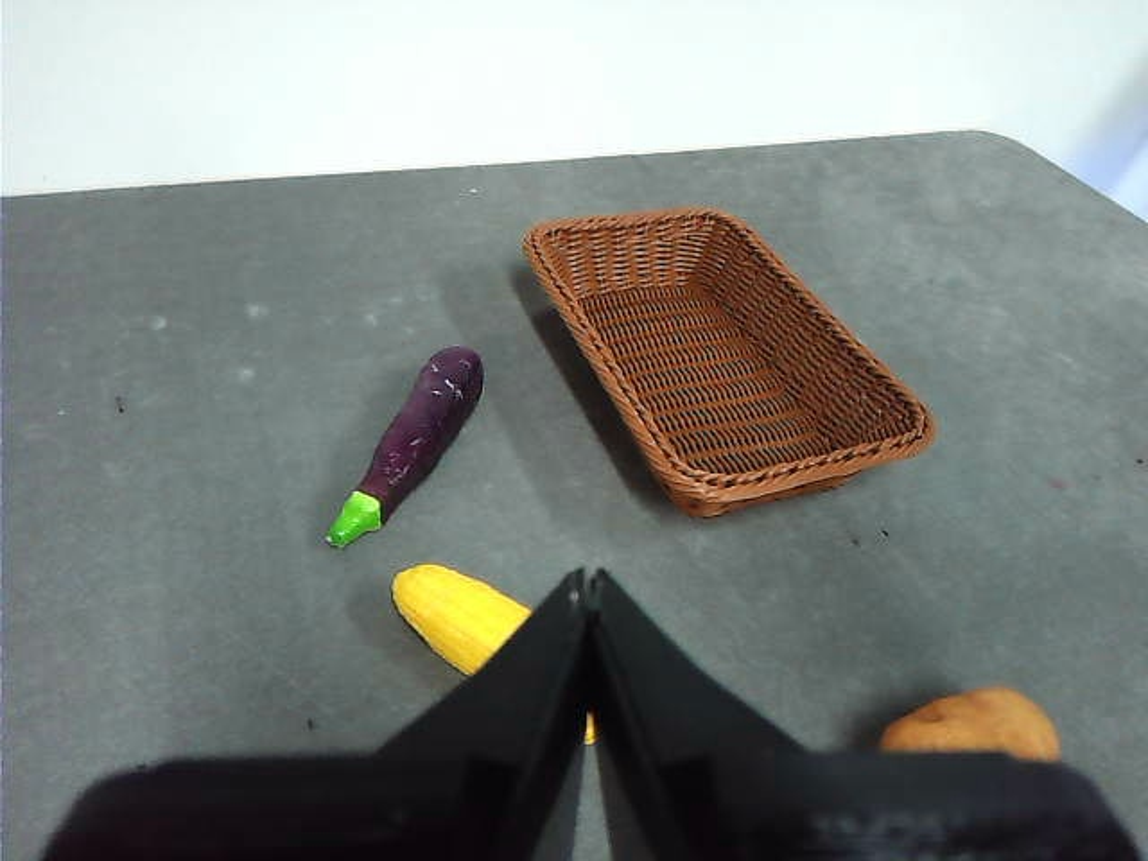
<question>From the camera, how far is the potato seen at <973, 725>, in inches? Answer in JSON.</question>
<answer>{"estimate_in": 15.7}</answer>
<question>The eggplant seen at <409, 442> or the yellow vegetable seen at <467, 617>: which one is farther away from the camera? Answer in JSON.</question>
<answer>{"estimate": "eggplant"}</answer>
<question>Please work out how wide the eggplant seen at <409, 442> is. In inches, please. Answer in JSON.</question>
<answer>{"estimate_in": 1.4}</answer>
